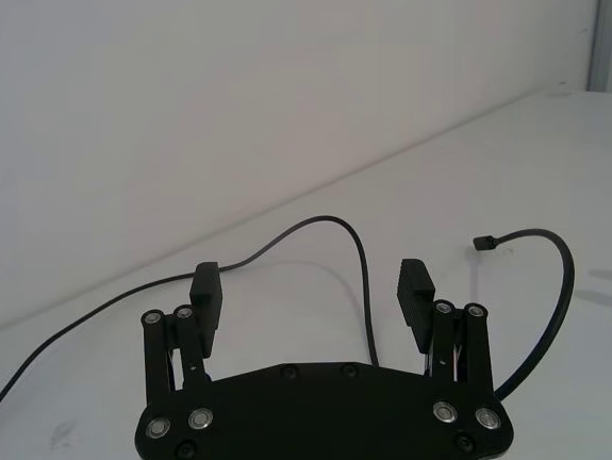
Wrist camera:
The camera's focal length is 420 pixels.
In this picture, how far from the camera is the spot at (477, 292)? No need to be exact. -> 34 centimetres
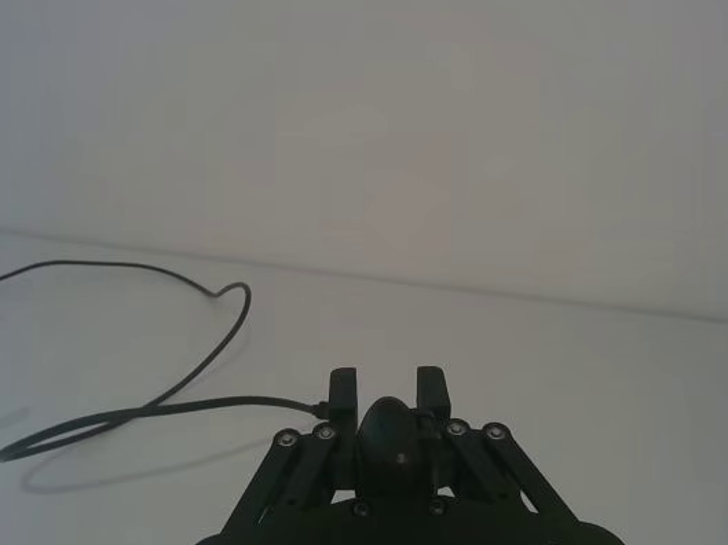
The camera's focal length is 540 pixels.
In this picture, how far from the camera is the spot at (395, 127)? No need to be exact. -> 48 centimetres
